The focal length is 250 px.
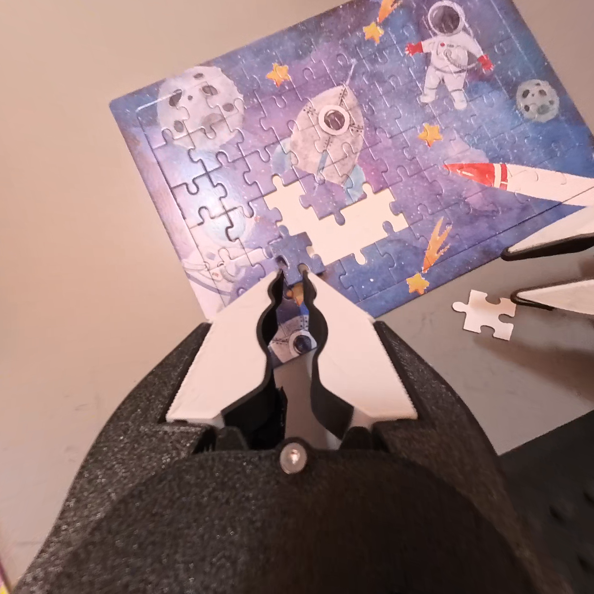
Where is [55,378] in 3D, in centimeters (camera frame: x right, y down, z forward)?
(-15.6, 5.3, 16.1)

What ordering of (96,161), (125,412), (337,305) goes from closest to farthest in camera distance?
(125,412) < (337,305) < (96,161)

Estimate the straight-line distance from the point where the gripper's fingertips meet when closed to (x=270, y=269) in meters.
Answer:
0.02

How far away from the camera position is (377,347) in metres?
0.08

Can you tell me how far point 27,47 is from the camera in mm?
177

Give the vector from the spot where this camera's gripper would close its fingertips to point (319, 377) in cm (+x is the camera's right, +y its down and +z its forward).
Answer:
(0.7, 3.8, -7.9)

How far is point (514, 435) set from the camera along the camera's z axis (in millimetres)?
163

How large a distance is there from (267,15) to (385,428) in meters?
0.27

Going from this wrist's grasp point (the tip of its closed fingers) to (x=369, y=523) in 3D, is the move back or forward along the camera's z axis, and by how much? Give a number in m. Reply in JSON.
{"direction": "back", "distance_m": 0.110}

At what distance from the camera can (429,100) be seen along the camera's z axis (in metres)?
0.18

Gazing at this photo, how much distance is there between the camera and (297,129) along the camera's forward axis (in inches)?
6.92

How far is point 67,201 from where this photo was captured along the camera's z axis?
0.556ft

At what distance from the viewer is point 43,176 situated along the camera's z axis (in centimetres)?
17.0

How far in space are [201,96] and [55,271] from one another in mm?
156

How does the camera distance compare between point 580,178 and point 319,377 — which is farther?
point 580,178

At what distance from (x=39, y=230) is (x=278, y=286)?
0.17 meters

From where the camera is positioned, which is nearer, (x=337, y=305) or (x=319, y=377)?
(x=319, y=377)

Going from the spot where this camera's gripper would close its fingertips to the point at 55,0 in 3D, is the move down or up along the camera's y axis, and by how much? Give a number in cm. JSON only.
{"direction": "up", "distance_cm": 20.0}

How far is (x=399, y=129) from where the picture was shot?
17.7 cm

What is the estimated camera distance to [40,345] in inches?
6.38

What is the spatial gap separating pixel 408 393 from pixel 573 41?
299 millimetres

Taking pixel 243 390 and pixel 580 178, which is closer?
pixel 243 390

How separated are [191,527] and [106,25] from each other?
11.68 inches

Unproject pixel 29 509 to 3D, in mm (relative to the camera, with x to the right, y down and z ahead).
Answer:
(-166, 131, 154)

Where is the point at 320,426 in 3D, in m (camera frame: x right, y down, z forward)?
(0.015, 0.084, 0.161)

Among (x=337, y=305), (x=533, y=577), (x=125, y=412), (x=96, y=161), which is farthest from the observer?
(x=96, y=161)

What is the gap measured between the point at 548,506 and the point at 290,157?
264mm
